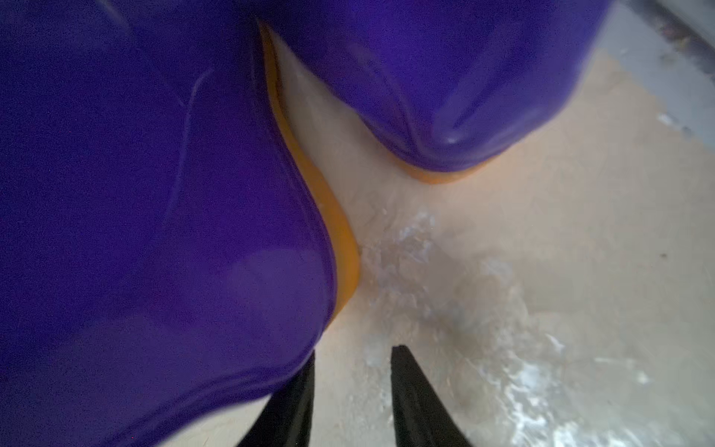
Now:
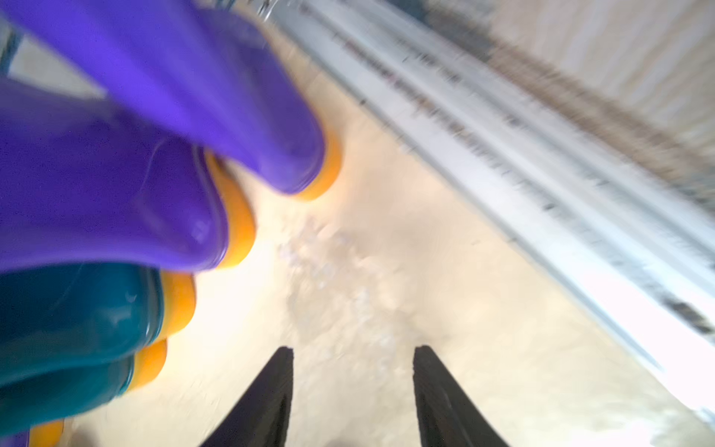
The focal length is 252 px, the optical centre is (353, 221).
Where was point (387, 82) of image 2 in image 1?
out of view
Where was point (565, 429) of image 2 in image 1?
out of view
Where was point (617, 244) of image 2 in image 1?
out of view
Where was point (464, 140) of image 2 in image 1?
out of view
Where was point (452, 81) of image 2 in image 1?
out of view
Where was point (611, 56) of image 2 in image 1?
out of view
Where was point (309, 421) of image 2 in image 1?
out of view
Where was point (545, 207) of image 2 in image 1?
out of view
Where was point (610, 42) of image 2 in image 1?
out of view
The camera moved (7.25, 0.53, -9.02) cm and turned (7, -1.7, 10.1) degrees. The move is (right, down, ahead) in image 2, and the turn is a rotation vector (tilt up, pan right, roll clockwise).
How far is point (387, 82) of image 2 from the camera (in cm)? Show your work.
Same point in image 1: out of view, so can't triangulate
Estimated depth ~ 21.0 cm
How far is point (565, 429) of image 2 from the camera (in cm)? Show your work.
Same point in image 1: out of view, so can't triangulate
Estimated depth ~ 13.1 cm
